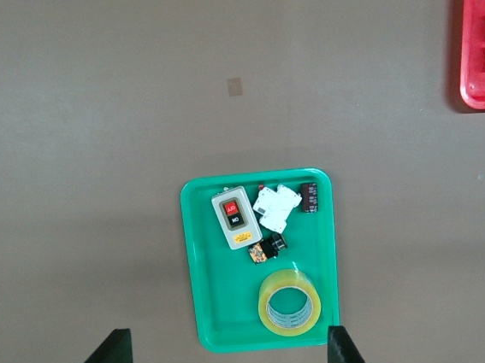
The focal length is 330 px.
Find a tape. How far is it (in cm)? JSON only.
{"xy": [288, 279], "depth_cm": 58.2}
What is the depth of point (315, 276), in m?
0.626
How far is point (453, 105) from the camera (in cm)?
57.4
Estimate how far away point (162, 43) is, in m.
0.561
